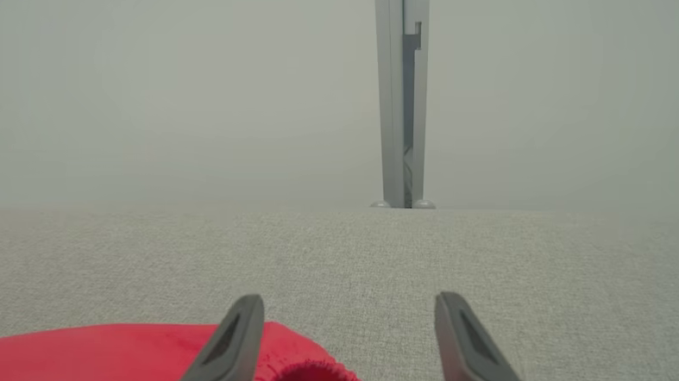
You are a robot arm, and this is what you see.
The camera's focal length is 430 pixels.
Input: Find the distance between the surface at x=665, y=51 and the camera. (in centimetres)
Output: 56.0 cm
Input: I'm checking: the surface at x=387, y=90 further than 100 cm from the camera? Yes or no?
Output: no
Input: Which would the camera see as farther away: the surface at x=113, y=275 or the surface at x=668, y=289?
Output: the surface at x=113, y=275
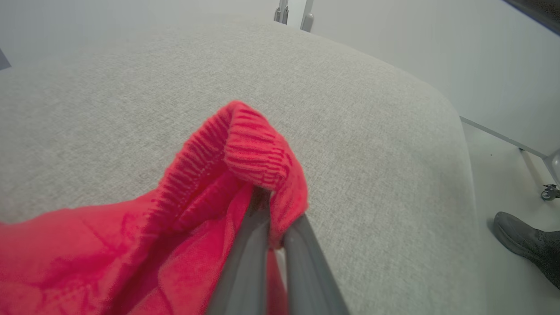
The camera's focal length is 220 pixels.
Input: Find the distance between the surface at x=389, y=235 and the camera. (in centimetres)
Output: 15.2 cm
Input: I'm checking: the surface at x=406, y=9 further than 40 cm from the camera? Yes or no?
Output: yes
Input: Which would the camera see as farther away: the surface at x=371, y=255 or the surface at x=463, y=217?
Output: the surface at x=463, y=217
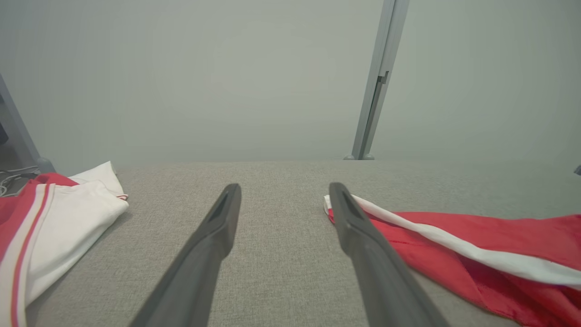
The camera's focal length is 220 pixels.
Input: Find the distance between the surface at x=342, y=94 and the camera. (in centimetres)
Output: 63.9 cm
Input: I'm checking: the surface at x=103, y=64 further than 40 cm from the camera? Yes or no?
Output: yes
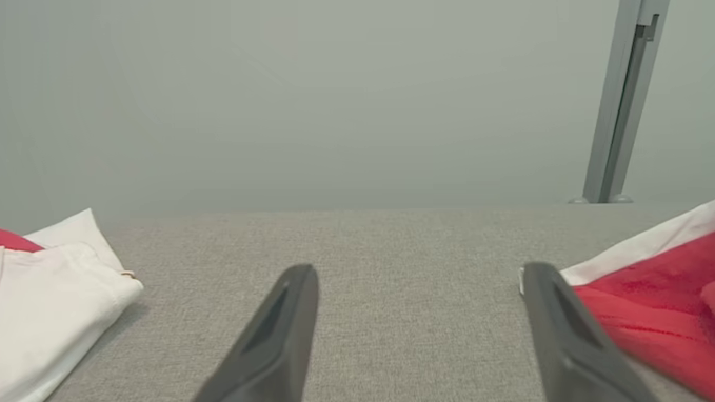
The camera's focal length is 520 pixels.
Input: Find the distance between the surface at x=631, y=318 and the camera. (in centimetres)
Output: 25.6 cm
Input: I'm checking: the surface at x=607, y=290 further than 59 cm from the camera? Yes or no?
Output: no
